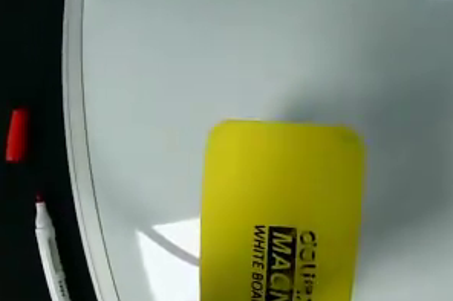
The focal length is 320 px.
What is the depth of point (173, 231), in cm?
17.9
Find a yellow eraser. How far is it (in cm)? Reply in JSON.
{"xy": [282, 187], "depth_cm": 8.8}
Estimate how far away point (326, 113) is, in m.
0.17
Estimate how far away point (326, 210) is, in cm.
8.8
